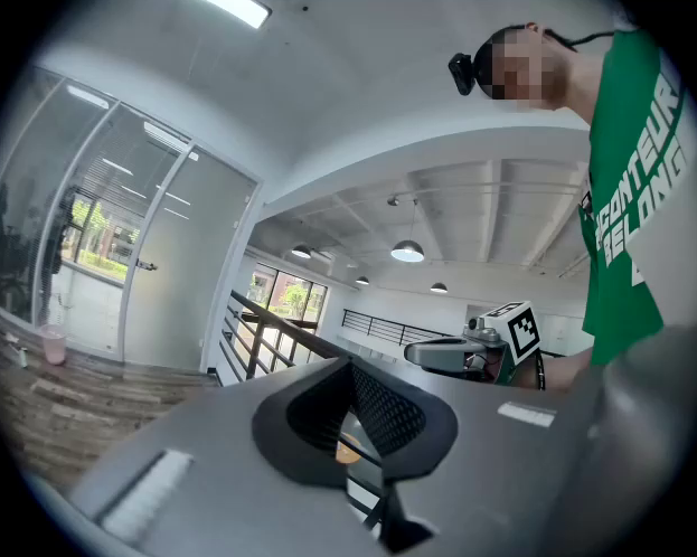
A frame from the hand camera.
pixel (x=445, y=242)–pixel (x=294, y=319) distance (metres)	6.02
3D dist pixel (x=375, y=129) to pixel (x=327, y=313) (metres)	6.92
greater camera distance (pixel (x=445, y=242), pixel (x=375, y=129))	pixel (x=445, y=242)
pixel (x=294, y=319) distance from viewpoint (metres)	6.46
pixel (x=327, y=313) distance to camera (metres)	7.33
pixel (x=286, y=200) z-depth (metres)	1.73
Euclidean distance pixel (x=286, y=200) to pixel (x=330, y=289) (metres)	5.85
